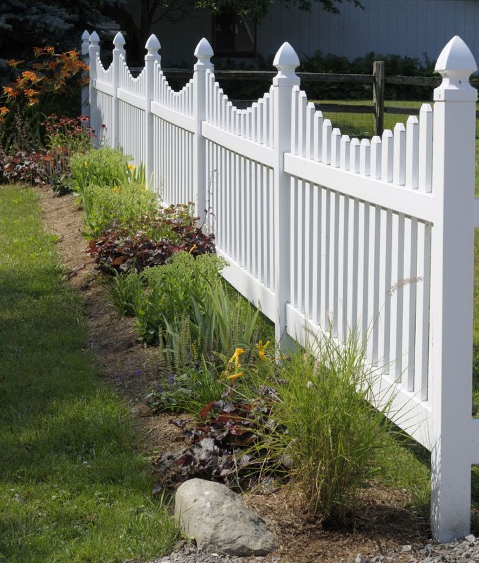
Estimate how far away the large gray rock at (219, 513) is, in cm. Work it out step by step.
Edges: (174, 510), (276, 540)
Real size ≈ 37.6 cm
Size in pixels = √((276 - 174)² + (540 - 510)²) = 106 px
Focal length ≈ 870 px
Depth = focal length · real size / size in pixels = 870 · 37.6 / 106 = 308.6 cm
